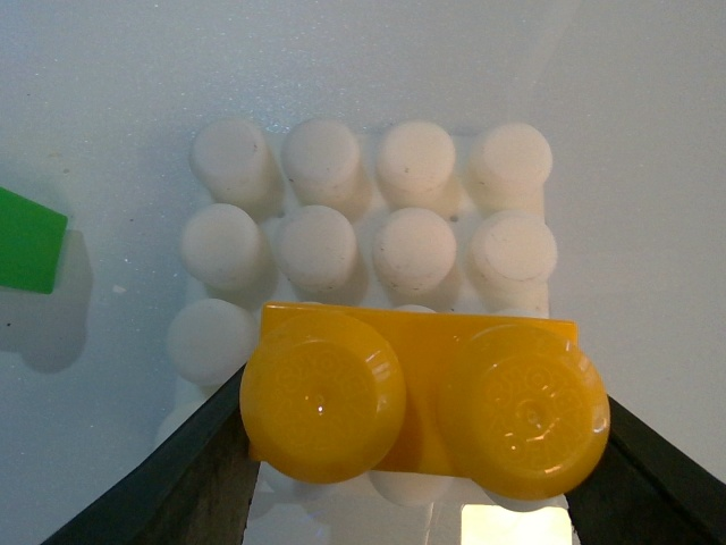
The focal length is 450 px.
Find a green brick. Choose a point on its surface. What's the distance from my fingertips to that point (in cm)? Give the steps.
Where the fingertips would meet: pixel (401, 374), depth ≈ 10.2 cm
Green brick: pixel (31, 229), depth ≈ 15.4 cm
Ahead = object depth − fingertip depth = 15.4 − 10.2 = 5.2 cm
Right of the fingertips ≈ -12.2 cm
Down from the fingertips ≈ -3.8 cm
Straight-line distance = √(ahead² + right² + down²) = √(5.2² + (-12.2)² + (-3.8)²) = 13.8 cm
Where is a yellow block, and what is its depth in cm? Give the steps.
Position in the image: (492, 400)
Opposite edges: (241, 388), (608, 414)
Size in pixels = √((608 − 241)² + (414 − 388)²) = 368 px
True size ≈ 5.7 cm
Depth = focal length × true size ÷ size in pixels = 450 × 5.7 ÷ 368 = 7.0 cm
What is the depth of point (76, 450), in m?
0.160
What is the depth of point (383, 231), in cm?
14.1
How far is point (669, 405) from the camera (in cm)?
15.6
